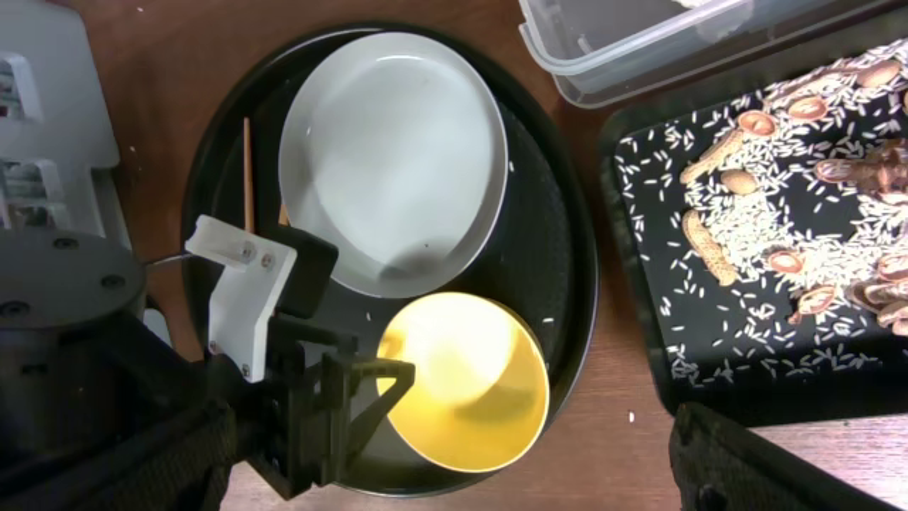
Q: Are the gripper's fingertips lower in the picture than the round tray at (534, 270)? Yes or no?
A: Yes.
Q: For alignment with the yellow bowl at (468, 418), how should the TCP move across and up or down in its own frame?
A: Right 1.3 cm, down 18.0 cm.
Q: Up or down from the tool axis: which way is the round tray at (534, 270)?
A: Down.
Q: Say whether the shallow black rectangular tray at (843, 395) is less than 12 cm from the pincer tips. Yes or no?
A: No.
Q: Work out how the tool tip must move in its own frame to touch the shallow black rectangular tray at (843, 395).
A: Right 21.2 cm, down 10.0 cm, forward 12.3 cm.
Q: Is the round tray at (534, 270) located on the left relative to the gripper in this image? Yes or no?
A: No.
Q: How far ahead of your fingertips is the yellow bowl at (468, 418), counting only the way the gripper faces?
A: Approximately 18.8 cm.
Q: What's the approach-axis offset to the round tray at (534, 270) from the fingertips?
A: Approximately 21.2 cm.
